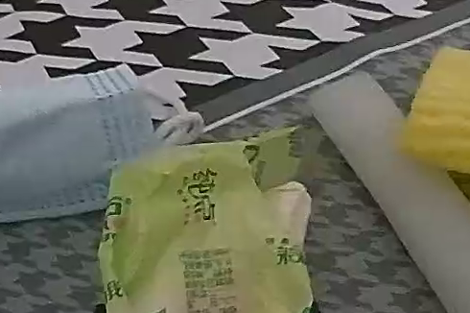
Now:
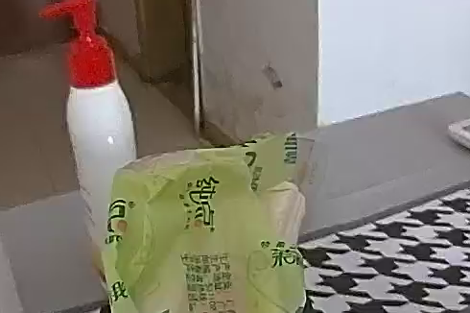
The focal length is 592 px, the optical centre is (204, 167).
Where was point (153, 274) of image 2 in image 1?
moved
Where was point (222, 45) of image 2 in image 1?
out of view
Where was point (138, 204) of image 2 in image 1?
moved
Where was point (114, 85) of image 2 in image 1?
out of view
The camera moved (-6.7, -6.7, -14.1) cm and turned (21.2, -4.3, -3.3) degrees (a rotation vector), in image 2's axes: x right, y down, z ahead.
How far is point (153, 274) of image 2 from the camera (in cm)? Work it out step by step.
Same point in image 1: it moved, so can't triangulate
Estimated depth: about 11.4 cm
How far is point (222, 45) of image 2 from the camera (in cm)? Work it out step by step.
Same point in image 1: out of view, so can't triangulate
Estimated depth: about 202.0 cm
